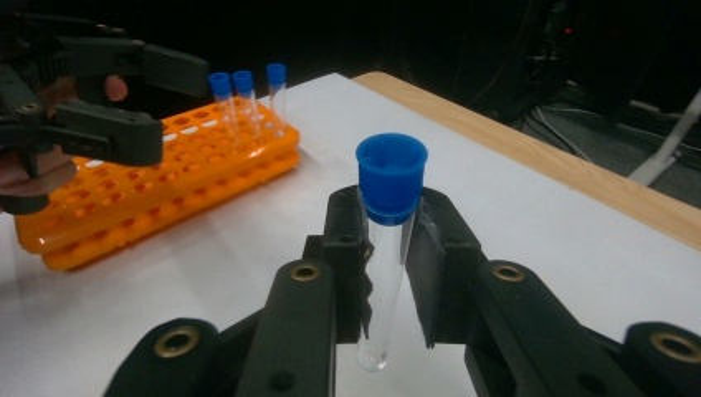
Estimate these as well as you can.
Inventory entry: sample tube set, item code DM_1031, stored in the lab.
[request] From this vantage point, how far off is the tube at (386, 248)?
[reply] 80 millimetres
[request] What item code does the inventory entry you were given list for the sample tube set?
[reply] The item code listed is DM_1031.
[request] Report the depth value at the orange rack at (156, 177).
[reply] 316 millimetres
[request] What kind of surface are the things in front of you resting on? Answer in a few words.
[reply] A white tabletop with a wooden edge
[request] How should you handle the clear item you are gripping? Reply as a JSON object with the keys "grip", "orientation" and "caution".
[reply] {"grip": "gentle but secure", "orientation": "upright, capped end on top", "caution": "avoid squeezing hard or knocking it against other things"}
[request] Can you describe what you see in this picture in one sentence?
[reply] A black gripper holds a clear tube with a blue cap above a white table, while an orange rack with three more blue-capped tubes sits behind it near another black gripper and part of a hand.
